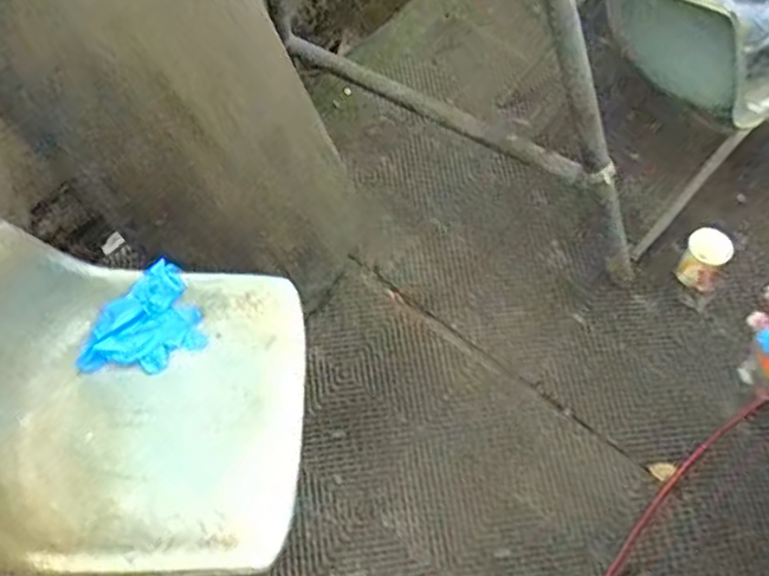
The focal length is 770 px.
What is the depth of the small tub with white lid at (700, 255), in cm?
172.3
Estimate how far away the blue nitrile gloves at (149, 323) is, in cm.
120.2
